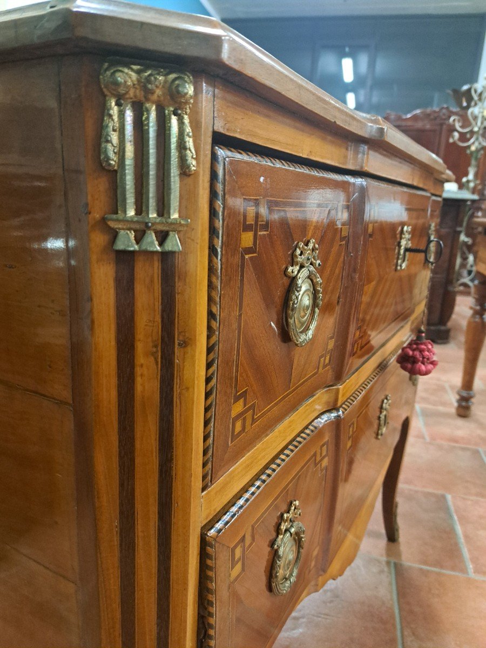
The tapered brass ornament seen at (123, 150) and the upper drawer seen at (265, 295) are one hundred eighty-eight millimetres apart.
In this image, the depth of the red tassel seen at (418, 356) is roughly nine hundred seventy-four millimetres.
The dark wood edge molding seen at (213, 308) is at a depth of five hundred fourteen millimetres.
